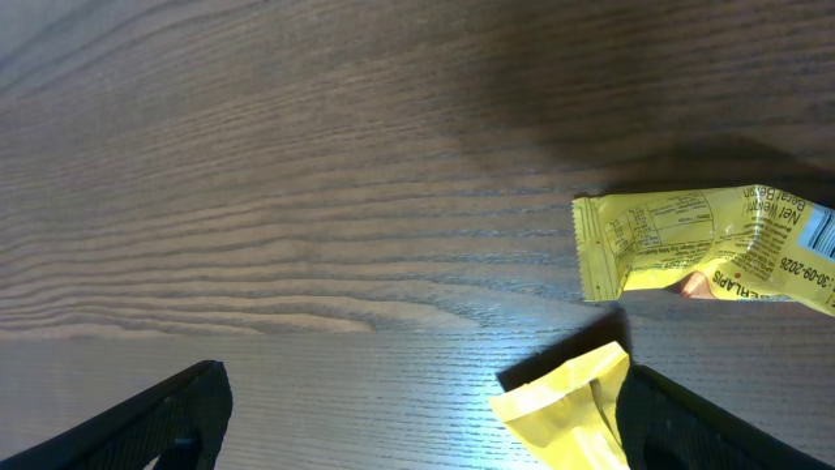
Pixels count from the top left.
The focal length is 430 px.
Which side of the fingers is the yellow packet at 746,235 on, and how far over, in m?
Right 0.116 m.
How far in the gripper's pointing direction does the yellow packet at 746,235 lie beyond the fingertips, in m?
0.063 m.
